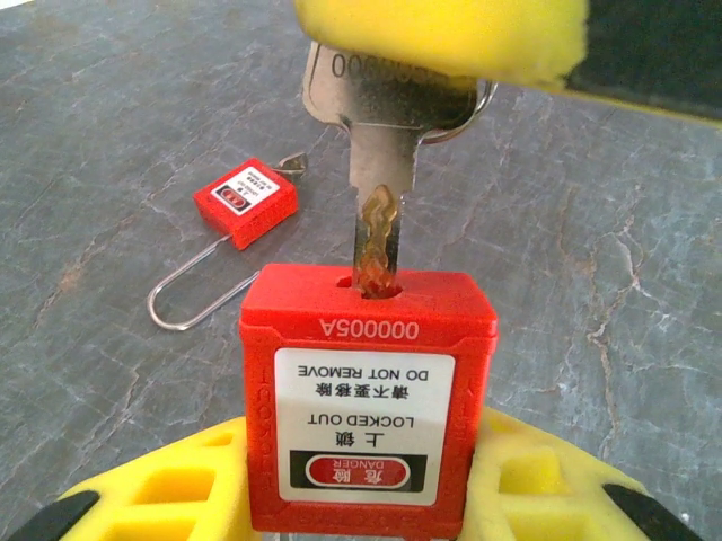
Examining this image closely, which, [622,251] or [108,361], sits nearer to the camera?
[108,361]

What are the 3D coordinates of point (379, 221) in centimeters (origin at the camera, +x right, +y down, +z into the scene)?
(0.4, -0.8, 6.9)

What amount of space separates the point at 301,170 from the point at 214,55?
0.594 ft

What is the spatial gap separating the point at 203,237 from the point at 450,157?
0.171m

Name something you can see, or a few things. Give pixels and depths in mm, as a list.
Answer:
- counter [610,260]: 254 mm
- keyhole [378,290]: 70 mm

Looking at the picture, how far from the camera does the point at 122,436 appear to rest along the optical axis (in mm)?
190

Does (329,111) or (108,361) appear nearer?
(329,111)

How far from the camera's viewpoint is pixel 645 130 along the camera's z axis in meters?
0.329

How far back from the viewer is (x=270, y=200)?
247mm

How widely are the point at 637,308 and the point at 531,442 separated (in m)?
0.202

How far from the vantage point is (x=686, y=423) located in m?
0.199

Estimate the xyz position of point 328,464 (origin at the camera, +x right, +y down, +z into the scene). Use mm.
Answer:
(-4, 32, 72)

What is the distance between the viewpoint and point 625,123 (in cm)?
33.3

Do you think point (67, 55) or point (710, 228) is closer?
point (710, 228)

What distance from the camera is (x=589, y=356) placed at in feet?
0.714

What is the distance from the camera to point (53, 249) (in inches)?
9.79

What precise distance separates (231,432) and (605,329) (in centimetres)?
21.1

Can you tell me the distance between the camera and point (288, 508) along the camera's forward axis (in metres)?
0.074
